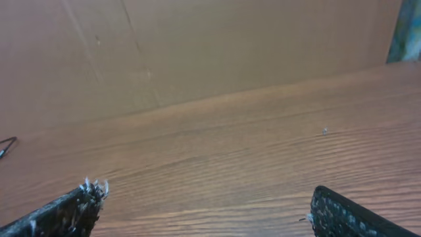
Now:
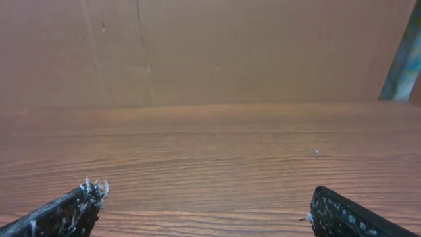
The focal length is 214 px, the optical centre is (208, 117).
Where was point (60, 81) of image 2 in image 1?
[68, 99]
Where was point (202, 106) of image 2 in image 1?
[206, 100]
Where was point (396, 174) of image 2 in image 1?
[408, 141]
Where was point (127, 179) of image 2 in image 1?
[145, 185]
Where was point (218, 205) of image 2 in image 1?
[233, 198]
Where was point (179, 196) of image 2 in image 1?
[195, 194]
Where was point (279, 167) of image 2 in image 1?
[289, 151]
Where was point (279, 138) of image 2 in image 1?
[286, 121]
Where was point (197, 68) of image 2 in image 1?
[195, 64]
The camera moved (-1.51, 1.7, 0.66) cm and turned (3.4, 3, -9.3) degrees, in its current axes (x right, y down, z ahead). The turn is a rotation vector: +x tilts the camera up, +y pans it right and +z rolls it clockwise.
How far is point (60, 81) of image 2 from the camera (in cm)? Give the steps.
In image 1: (68, 99)
Lens distortion: small
Without the rotation = (68, 99) rotated by (-3.4, -3, 9.3) degrees = (56, 87)
Parallax in y = 87 − 81 = 6 px, too small to triangulate
Depth by eye ≈ 62.2 cm
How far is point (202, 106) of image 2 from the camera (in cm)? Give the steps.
In image 1: (206, 100)
Lens distortion: small
Without the rotation = (206, 100) rotated by (-3.4, -3, 9.3) degrees = (197, 112)
Parallax in y = 112 − 106 = 6 px, too small to triangulate
Depth by eye ≈ 62.8 cm
